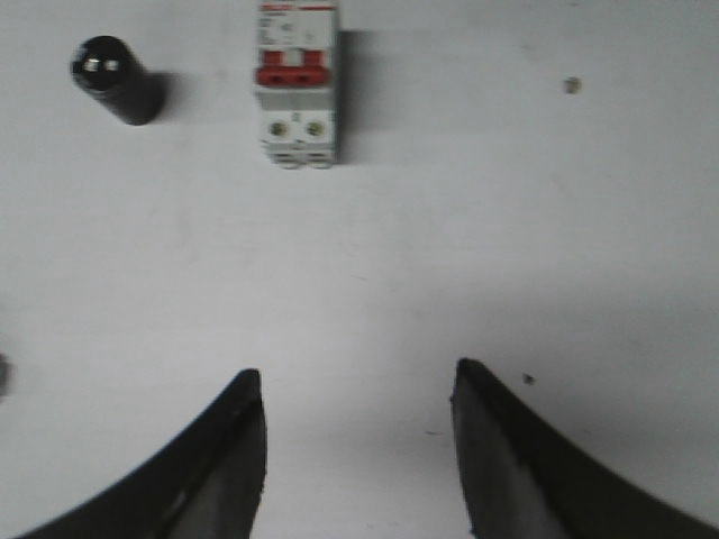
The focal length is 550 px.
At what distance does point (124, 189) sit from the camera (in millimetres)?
311

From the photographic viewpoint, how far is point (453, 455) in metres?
0.293

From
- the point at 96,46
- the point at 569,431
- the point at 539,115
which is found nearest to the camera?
the point at 96,46

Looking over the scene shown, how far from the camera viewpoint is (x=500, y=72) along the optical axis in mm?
319

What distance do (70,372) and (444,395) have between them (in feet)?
0.659

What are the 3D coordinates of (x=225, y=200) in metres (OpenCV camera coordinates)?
(-0.073, -0.031, 0.310)

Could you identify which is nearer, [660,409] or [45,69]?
[660,409]

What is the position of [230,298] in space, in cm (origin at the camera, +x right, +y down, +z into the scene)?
(-6.9, 2.3, 30.4)

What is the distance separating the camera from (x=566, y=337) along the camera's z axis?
300 millimetres

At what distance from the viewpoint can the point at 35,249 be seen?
1.009 feet

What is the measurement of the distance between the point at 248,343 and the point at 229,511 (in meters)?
0.219

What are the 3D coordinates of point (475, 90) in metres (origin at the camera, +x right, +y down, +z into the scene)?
(0.069, -0.095, 0.318)

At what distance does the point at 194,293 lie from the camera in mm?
304

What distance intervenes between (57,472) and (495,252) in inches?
10.29

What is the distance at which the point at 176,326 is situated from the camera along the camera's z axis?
302mm

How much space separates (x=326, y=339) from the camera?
0.986 ft

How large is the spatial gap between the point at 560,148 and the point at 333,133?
13.3 cm

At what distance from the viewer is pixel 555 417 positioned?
29.5cm

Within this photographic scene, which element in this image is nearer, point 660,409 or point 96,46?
point 96,46

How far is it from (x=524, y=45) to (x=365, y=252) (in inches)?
5.93

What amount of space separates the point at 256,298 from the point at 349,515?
0.124m

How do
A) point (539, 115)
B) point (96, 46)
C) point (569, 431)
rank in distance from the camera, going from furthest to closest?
point (539, 115), point (569, 431), point (96, 46)
